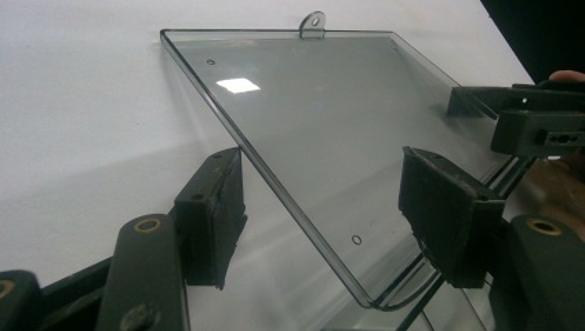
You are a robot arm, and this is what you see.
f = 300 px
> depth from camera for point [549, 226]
62 mm.
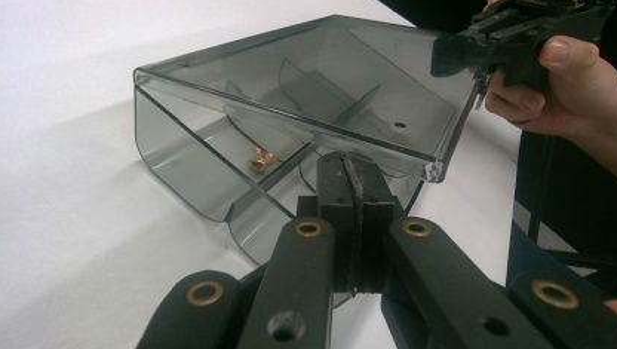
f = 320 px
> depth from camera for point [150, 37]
227 mm.
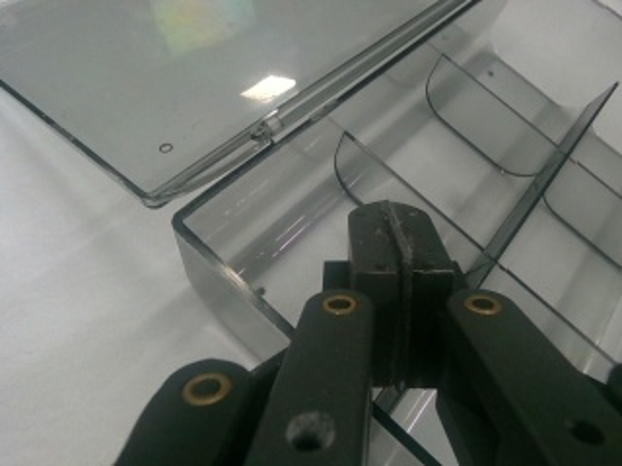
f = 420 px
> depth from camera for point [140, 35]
164 mm.
